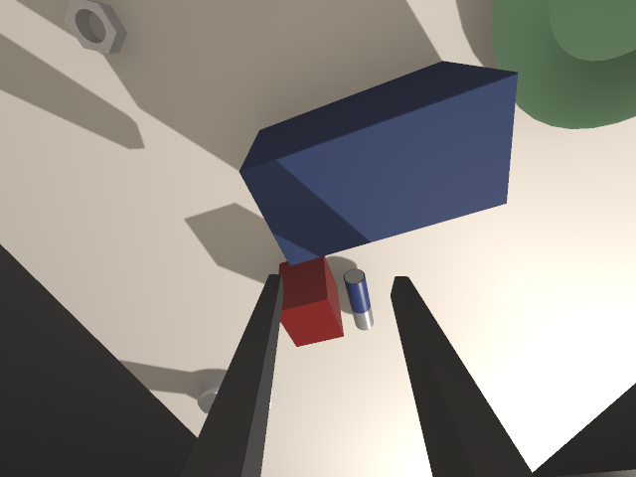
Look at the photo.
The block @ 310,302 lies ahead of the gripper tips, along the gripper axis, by 1.6 cm.
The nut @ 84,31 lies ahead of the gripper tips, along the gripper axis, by 5.3 cm.
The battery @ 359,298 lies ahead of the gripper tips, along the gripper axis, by 5.0 cm.
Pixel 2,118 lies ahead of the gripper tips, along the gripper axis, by 5.6 cm.
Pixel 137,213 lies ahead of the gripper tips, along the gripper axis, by 6.0 cm.
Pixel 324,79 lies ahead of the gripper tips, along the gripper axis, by 6.5 cm.
